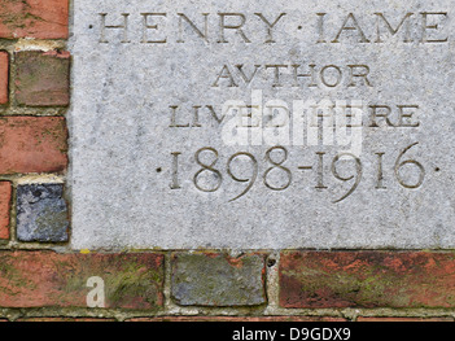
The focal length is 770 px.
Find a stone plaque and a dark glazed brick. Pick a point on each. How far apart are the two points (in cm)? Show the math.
Stone plaque: at (293, 114), depth ≈ 78.8 cm
Dark glazed brick: at (218, 279), depth ≈ 78.8 cm
Gap in the image plane ≈ 18.5 cm
Depth gap = 78.8 - 78.8 = 0.0 cm
Total distance = √(gap in the image plane² + depth gap²) = √(18.5² + 0.0²) = 18.5 cm
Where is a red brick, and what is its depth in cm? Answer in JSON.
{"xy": [388, 279], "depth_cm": 78.8}
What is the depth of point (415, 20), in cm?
78.8
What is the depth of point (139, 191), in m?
0.786
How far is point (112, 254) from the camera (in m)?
0.787
